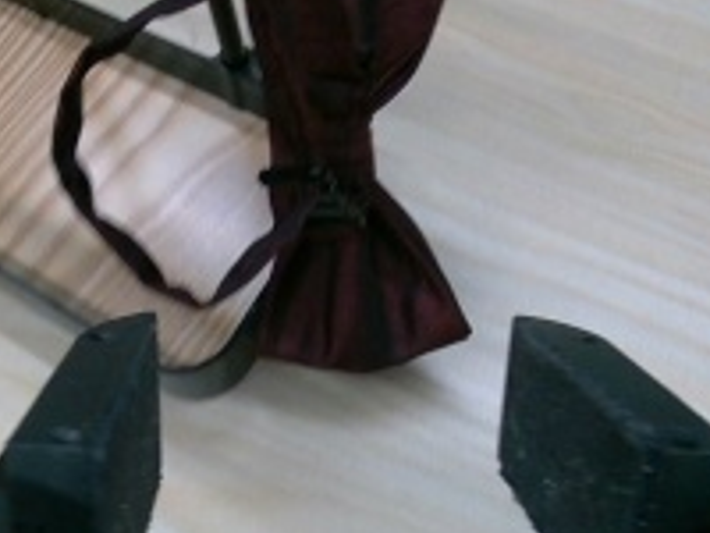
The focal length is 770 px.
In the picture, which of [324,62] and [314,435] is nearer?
[324,62]

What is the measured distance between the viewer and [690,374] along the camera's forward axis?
237 millimetres

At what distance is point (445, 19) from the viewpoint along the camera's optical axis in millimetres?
299

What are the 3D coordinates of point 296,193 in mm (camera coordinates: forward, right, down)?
(192, -15, -18)

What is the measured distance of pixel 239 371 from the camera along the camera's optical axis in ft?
0.734

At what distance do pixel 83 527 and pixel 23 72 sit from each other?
0.838ft

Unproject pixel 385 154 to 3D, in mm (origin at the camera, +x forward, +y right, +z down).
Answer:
(273, 9, -38)

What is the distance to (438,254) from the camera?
0.837 ft

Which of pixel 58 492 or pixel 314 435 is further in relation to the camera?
pixel 314 435

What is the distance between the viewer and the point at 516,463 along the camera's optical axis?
10.0 centimetres

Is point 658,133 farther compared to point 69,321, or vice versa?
point 658,133

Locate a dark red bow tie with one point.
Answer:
(349, 168)

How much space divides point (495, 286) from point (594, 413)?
0.557ft

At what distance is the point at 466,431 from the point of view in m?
0.228

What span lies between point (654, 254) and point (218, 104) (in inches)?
6.03

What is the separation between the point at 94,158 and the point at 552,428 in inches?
8.59

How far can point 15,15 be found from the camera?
29.5cm

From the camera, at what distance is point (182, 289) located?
244mm
